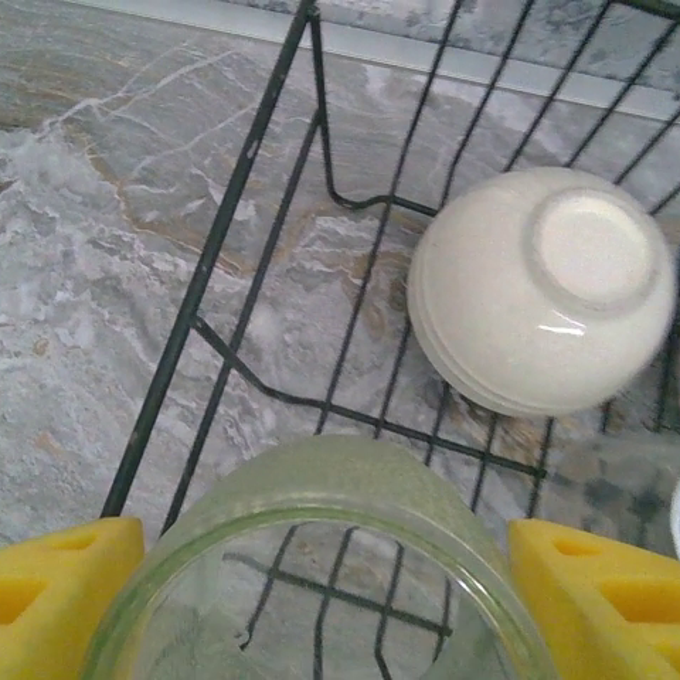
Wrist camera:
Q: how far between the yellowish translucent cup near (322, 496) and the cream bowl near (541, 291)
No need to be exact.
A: 17 cm.
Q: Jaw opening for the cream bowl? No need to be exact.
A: 10 cm.
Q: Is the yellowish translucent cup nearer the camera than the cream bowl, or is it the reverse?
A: The yellowish translucent cup.
